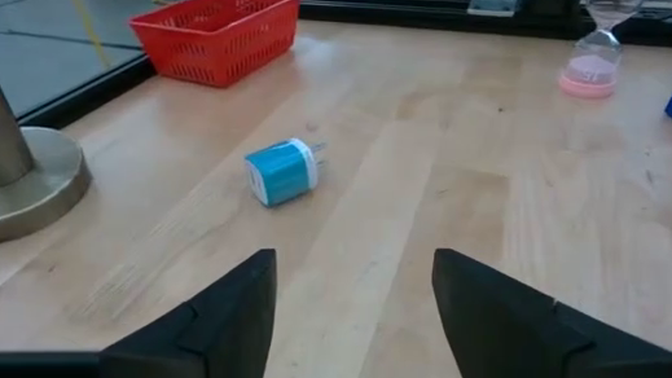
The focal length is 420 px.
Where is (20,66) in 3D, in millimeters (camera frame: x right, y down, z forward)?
(-2109, -817, 2661)

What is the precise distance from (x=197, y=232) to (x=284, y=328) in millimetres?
84

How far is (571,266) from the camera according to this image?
8.29 inches

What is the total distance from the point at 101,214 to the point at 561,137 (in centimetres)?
31.3

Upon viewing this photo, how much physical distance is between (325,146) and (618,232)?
0.183 meters

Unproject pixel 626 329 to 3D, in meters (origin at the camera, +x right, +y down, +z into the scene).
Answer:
(0.122, 0.059, 0.182)

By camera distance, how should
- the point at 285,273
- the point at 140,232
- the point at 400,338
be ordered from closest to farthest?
1. the point at 400,338
2. the point at 285,273
3. the point at 140,232

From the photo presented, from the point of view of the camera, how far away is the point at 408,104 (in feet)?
1.156

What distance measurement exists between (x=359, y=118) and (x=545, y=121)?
14.1 centimetres

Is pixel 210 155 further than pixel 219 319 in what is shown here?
Yes

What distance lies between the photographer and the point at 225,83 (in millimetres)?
387

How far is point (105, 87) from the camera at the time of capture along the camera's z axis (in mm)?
374

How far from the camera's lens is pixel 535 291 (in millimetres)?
81

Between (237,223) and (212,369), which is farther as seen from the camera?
(237,223)

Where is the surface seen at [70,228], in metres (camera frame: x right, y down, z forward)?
(-0.157, 0.023, 0.238)

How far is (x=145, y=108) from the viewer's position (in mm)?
364

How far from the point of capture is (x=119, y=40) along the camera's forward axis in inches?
119.65

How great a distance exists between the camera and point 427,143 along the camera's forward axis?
0.996ft

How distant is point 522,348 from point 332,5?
0.539m

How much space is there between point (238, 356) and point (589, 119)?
0.336m

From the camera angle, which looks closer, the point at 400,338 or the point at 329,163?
the point at 400,338

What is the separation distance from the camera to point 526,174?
27.2 cm

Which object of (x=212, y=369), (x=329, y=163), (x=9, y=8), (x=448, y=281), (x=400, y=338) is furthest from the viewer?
(x=9, y=8)
